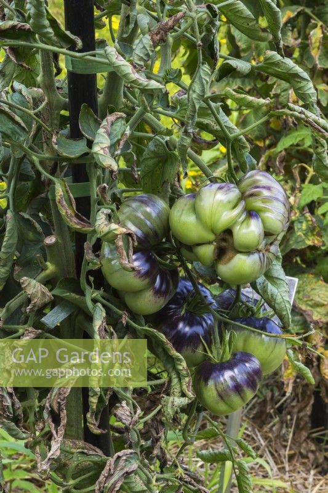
Estimate how far from the lens the cluster of tomatoes is.

~84.3 cm

ok so the tomato leaf at pixel x=192, y=111 and the spot at x=36, y=370, which one is further away from the camera in this shot

The spot at x=36, y=370

Work out how far the purple-blushed tomato at pixel x=234, y=225 is from the camera's viewpoint.

~83.9 cm

What distance separates the spot at x=31, y=270 from the camera?

~94.5 cm

Let me know the depth of the curled dry leaf at pixel x=54, y=426.

~87.0 cm

Hey, which is nearer the camera, the spot at x=107, y=211 or the spot at x=201, y=352?

The spot at x=107, y=211

